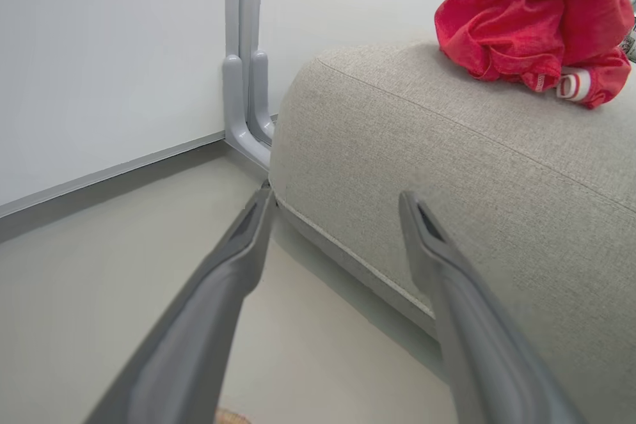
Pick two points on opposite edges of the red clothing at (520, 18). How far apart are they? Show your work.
Physical span ≈ 17.8 cm
Edge pixels: (440, 5), (625, 37)
Span in pixels = √((625 - 440)² + (37 - 5)²) = 188 px
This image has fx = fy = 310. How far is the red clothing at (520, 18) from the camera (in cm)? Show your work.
Depth = focal length · physical span / span in pixels = 310 · 17.8 / 188 = 29.4 cm
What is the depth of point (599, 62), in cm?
30.3
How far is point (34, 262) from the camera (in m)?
0.442
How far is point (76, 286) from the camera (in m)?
0.428
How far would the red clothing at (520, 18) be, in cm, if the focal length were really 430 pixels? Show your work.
Depth = focal length · physical span / span in pixels = 430 · 17.8 / 188 = 40.7 cm
